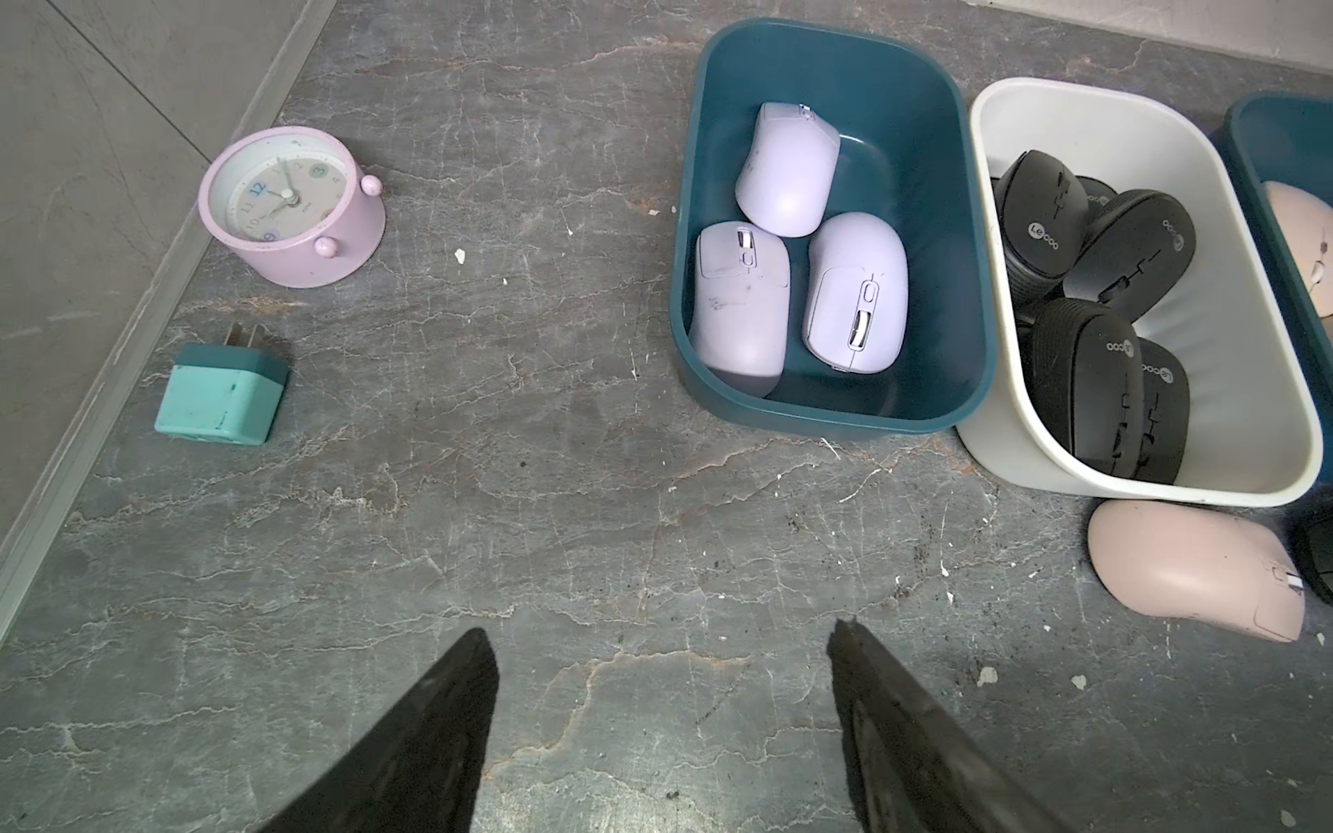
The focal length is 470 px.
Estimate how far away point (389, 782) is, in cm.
5.8
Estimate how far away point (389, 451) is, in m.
0.260
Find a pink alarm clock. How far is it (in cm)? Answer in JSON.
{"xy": [288, 195], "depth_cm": 27.1}
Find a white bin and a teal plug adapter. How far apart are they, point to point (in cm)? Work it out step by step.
White bin: at (1009, 433), depth ≈ 23.7 cm
Teal plug adapter: at (219, 396), depth ≈ 23.6 cm
Gap in the image plane ≈ 40.2 cm
Depth gap = 23.7 - 23.6 = 0.1 cm
Straight-line distance = √(gap in the image plane² + depth gap²) = √(40.2² + 0.1²) = 40.2 cm
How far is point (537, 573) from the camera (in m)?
0.246
